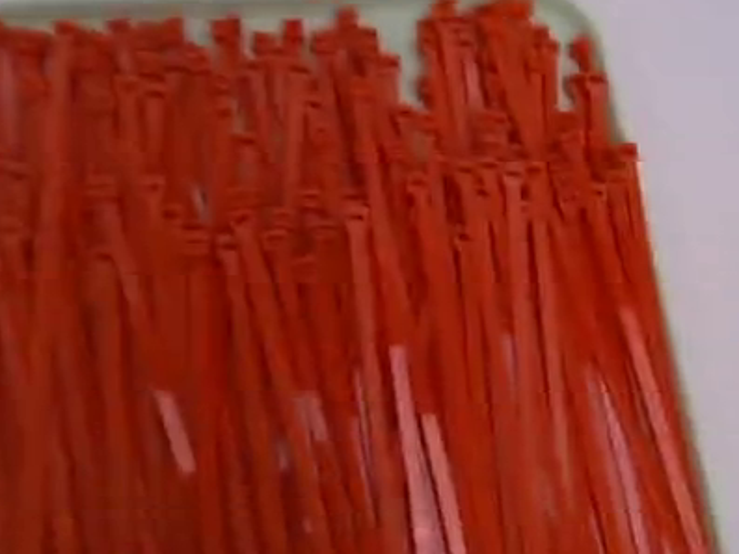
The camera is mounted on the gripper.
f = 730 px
**Question:** how far away is the surface at (x=680, y=502) from the camera in this shot
(A) 17.8 cm
(B) 26.2 cm
**Answer:** B

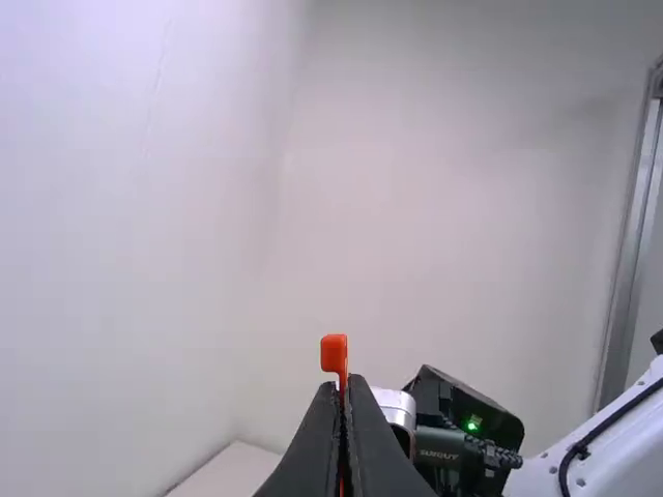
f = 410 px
**Question:** how far away is the surface at (x=68, y=268) from the camera in this shot
(A) 13.1 cm
(B) 6.7 cm
(C) 49.8 cm
(D) 25.5 cm
**Answer:** C

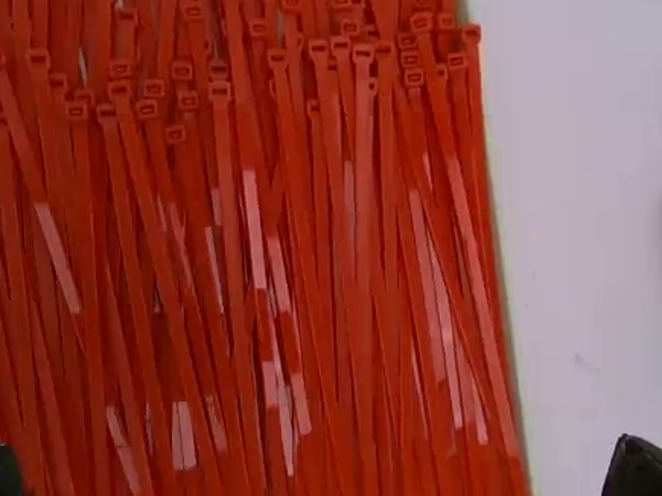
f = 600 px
**Question:** how far away is the surface at (x=355, y=213) from the camera in this shot
(A) 26.8 cm
(B) 16.1 cm
(C) 44.4 cm
(D) 9.7 cm
**Answer:** A

